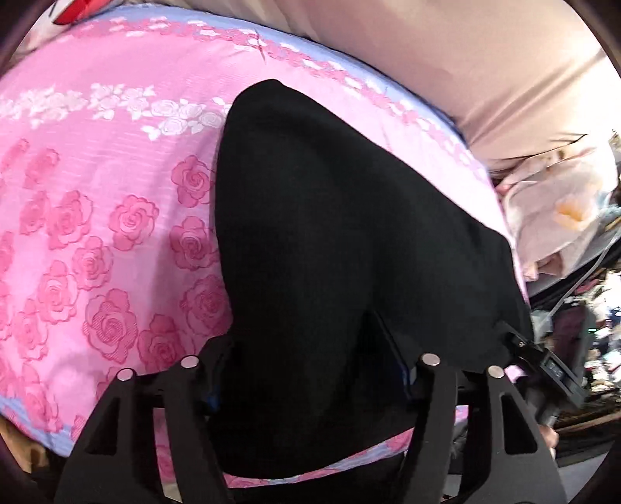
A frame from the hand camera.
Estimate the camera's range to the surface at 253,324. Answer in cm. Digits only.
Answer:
10.2
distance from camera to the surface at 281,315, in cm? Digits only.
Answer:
10.3
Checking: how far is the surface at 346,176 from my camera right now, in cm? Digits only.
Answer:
15.0
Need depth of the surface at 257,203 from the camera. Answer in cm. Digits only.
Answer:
12.0
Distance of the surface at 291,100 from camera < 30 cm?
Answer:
Yes.
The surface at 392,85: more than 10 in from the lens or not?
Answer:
Yes.
